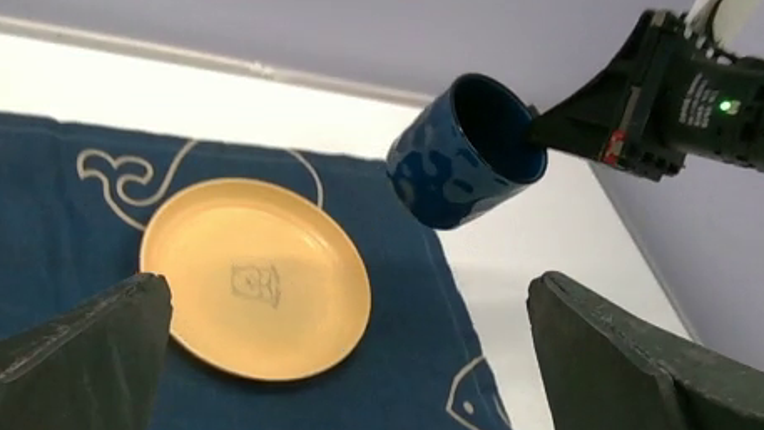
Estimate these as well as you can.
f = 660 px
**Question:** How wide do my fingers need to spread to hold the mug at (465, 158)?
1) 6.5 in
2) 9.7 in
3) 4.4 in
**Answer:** 3

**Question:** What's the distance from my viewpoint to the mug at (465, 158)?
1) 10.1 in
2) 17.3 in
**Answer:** 2

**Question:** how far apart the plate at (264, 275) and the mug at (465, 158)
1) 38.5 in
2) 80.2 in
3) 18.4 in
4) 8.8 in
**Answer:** 4

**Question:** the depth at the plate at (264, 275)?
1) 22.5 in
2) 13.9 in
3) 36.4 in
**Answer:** 1

